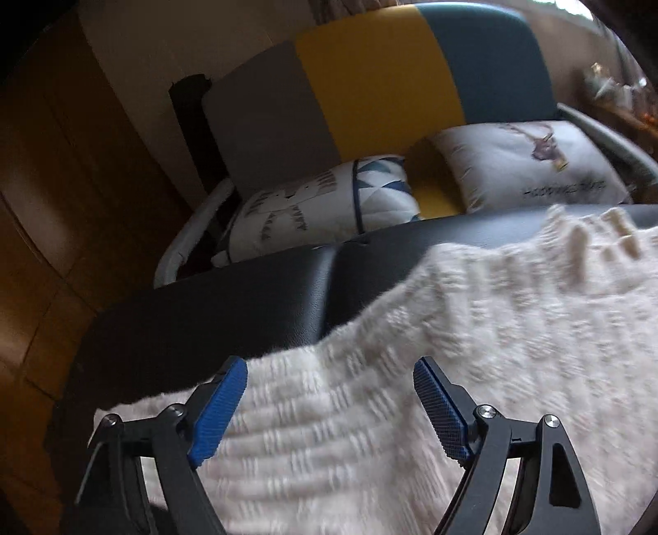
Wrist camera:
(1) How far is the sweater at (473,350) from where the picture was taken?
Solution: around 12.0 centimeters
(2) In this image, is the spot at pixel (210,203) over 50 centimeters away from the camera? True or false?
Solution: true
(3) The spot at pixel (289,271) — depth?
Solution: around 26.7 centimeters
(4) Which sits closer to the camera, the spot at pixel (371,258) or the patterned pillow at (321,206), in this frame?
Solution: the spot at pixel (371,258)
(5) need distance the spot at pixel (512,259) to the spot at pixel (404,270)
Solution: around 9.0 centimeters
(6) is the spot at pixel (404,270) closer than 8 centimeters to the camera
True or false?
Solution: false
